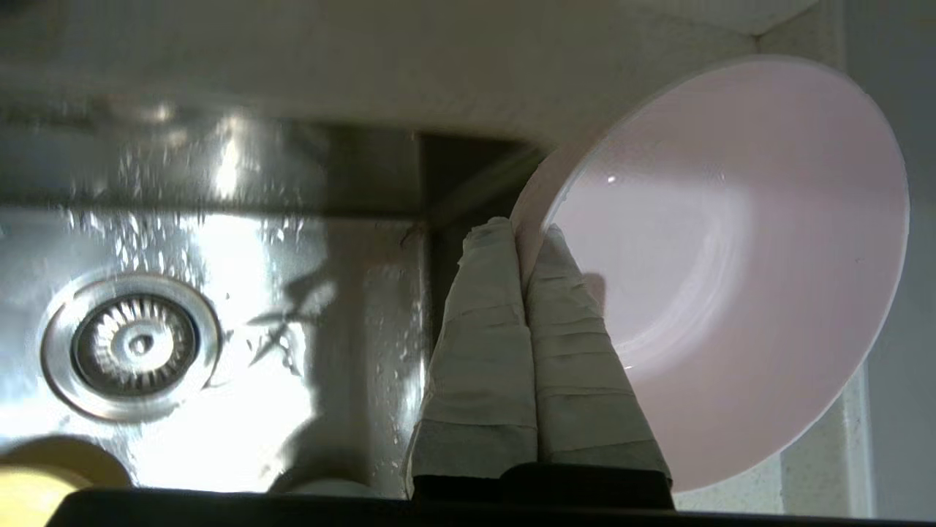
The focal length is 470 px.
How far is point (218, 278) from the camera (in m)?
0.393
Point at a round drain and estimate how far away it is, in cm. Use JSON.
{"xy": [131, 334], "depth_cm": 37.0}
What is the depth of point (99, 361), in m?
0.362
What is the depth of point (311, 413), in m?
0.413
